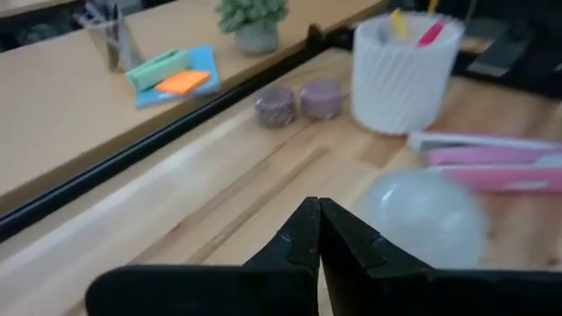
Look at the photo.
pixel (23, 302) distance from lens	26.2 cm.
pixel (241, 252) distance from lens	27.8 cm.
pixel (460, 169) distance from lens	29.2 cm.
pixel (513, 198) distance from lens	29.4 cm.
